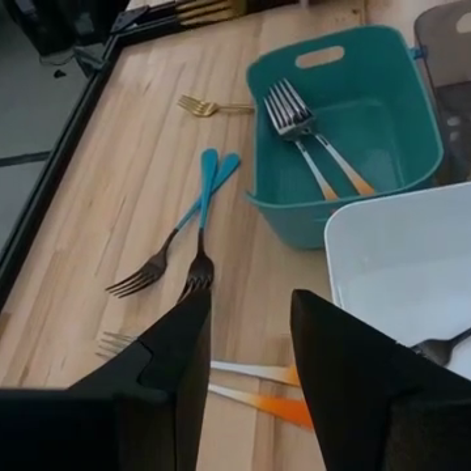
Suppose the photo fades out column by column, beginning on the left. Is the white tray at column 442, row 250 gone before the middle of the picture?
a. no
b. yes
a.
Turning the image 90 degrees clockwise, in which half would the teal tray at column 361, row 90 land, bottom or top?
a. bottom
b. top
a.
